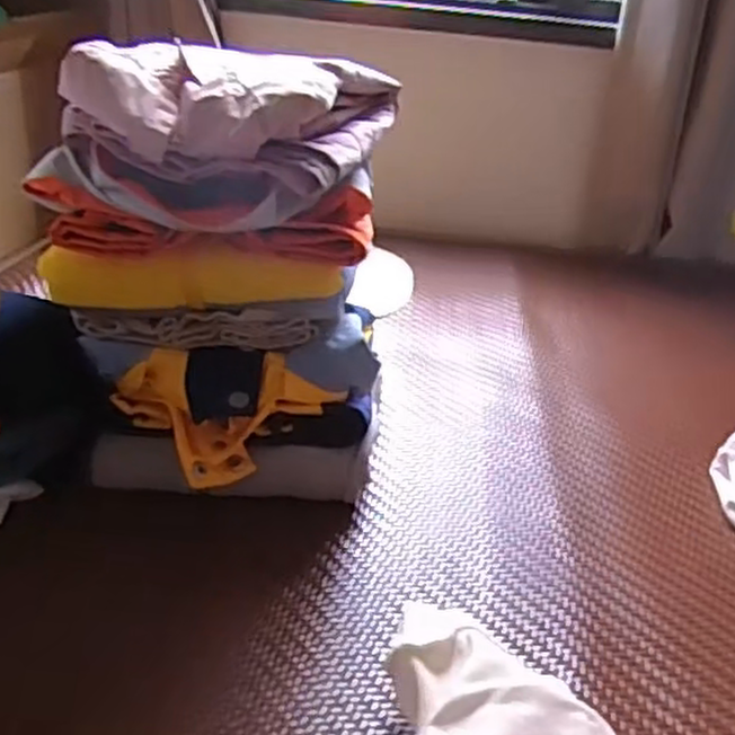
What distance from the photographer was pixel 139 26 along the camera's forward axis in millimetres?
1266

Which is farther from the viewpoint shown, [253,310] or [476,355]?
[476,355]

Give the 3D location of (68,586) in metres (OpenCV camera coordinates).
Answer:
(-0.221, 0.162, 0.616)

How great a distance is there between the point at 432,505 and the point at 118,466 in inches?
10.40

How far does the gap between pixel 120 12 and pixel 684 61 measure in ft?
2.716

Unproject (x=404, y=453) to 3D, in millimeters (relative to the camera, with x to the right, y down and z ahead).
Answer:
(34, 81, 787)

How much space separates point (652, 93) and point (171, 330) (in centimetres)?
91.4

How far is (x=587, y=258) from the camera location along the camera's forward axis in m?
1.404

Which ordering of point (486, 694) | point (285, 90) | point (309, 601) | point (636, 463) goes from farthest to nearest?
point (636, 463)
point (309, 601)
point (285, 90)
point (486, 694)

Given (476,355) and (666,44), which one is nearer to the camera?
(476,355)

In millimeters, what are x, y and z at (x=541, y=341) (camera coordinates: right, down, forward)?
(212, -32, 1025)

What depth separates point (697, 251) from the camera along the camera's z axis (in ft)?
4.451

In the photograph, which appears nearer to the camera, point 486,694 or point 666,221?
point 486,694

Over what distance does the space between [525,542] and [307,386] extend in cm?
21.9

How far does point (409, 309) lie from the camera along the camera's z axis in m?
1.100

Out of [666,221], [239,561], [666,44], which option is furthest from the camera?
[666,221]

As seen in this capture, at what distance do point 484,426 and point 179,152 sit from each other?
422 mm

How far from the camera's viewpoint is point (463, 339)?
1027mm

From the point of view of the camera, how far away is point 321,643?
0.553 m

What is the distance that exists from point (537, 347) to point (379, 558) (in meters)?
0.448

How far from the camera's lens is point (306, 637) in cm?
55.3

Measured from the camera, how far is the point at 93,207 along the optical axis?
607 millimetres

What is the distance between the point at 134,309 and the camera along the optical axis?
641 mm
